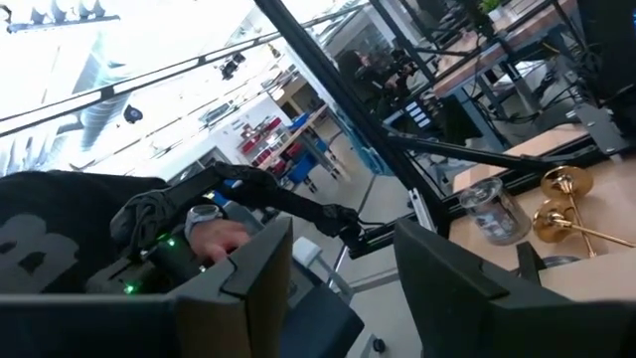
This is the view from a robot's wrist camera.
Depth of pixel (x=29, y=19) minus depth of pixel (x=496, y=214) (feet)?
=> Pixel (x=29, y=19) is 4.6ft farther back.
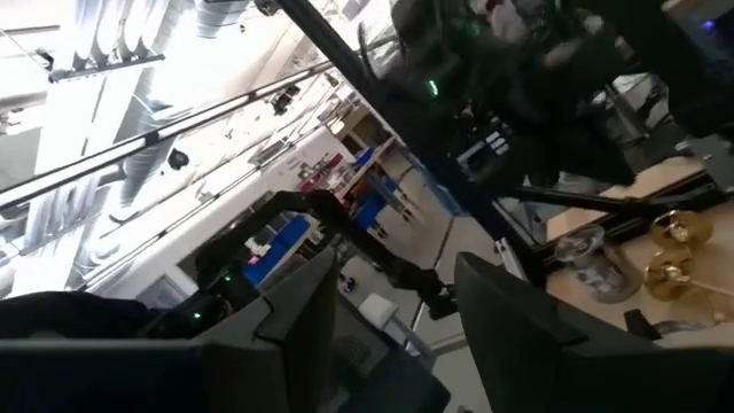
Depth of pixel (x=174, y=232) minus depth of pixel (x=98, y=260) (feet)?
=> Pixel (x=174, y=232) is 2.1ft farther back.
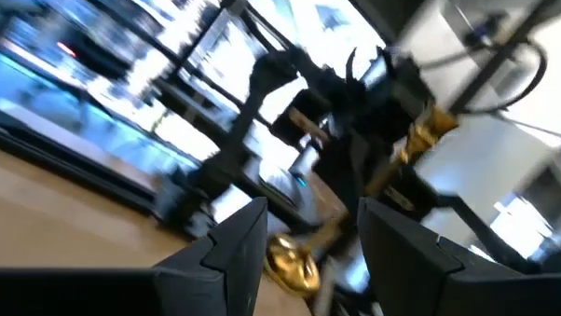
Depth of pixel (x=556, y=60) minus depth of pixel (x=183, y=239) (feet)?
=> Pixel (x=556, y=60) is 7.1ft farther back.
